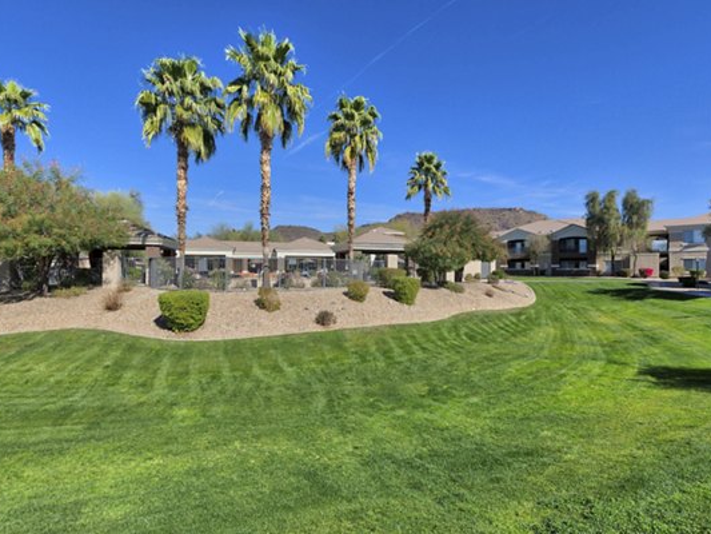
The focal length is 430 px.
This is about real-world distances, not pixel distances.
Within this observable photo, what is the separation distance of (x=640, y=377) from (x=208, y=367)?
1078 cm

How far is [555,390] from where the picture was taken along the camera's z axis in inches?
352

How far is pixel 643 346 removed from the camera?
13.9 m

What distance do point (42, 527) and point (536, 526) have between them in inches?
193

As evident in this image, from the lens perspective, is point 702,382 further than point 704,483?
Yes

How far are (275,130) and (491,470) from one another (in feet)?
60.8

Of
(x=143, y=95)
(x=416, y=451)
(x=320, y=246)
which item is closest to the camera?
(x=416, y=451)

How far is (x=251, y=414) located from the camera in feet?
26.6

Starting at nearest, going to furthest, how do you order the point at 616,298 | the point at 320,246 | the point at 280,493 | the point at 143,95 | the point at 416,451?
the point at 280,493 → the point at 416,451 → the point at 143,95 → the point at 616,298 → the point at 320,246

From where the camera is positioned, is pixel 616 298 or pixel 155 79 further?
pixel 616 298

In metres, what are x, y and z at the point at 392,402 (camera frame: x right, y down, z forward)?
(0.75, 2.72, 8.66)

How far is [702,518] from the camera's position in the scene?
3961 mm

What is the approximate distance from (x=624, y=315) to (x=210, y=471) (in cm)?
2315

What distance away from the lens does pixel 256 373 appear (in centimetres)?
1136

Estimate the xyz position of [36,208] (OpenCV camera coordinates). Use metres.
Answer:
(-13.20, -2.40, 17.98)

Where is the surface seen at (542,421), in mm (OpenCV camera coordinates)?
(3075, 2536, 7081)

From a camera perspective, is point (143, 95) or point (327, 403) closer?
point (327, 403)

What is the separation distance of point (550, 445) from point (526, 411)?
159cm

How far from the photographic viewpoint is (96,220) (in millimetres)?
19091

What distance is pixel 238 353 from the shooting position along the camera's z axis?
13.5 m

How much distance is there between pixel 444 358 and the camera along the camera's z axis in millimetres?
12932

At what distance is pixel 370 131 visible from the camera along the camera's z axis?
27.7 m

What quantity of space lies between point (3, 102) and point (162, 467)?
25.8 m
